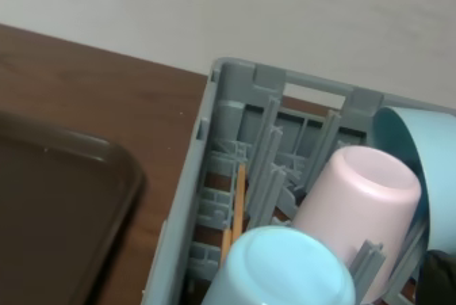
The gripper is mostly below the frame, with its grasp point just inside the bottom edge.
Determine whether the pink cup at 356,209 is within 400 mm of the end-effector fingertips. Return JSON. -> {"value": true}
